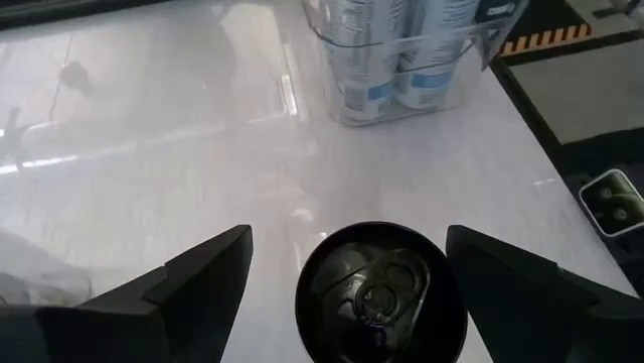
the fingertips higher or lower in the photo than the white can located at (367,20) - Lower
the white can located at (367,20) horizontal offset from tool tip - Right: 20mm
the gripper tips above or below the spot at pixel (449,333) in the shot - Above
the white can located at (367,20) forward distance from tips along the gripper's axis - 156mm
